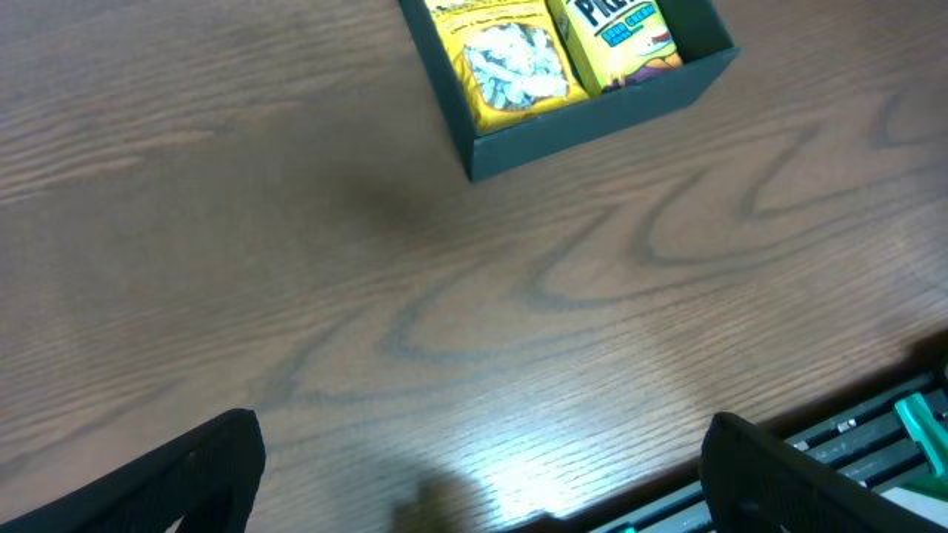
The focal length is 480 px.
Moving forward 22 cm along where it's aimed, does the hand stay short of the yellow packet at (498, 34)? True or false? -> true
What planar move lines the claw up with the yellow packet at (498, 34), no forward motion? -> right: 1.6 cm; up: 7.1 cm
